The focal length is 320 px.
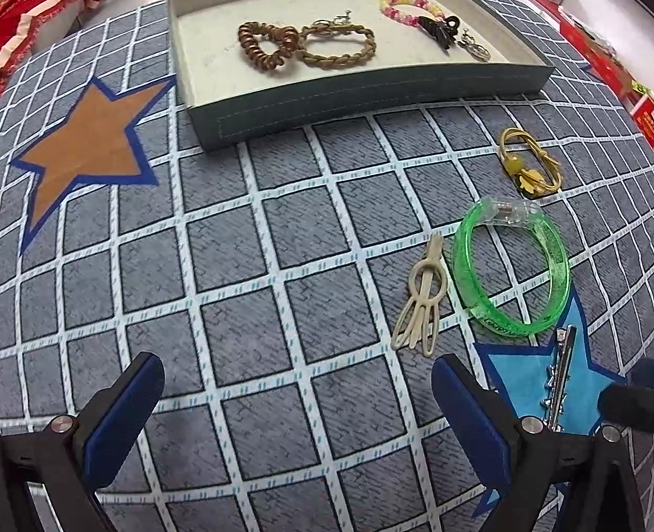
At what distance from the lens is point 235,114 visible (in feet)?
0.47

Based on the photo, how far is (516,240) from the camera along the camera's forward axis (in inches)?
6.31

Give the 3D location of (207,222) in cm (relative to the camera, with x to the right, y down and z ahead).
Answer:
(-5.8, -2.1, 14.8)

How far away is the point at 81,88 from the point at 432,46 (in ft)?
0.98

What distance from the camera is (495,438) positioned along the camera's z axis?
0.07 meters

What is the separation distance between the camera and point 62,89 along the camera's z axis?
0.18 meters

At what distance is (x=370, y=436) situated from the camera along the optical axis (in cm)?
12.2

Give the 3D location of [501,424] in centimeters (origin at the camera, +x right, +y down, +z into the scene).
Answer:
(4.8, 4.2, 7.1)

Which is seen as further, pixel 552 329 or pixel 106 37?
pixel 106 37

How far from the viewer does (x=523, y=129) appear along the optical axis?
19.3 centimetres

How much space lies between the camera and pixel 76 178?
15.2 cm

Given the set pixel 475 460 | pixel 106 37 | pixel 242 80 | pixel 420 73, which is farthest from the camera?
pixel 106 37

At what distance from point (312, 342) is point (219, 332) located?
4.1cm

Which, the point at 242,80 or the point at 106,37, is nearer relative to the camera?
the point at 242,80

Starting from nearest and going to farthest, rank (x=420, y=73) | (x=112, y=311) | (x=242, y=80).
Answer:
1. (x=112, y=311)
2. (x=420, y=73)
3. (x=242, y=80)

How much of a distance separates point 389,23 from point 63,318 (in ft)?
1.06

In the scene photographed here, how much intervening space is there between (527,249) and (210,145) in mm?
185

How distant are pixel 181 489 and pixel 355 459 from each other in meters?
0.08

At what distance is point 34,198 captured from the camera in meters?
0.14

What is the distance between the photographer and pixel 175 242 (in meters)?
0.14

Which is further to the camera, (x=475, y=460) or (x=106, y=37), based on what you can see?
(x=106, y=37)

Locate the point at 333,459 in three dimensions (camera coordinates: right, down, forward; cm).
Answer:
(0.4, 8.0, 11.7)

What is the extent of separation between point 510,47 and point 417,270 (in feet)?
0.85
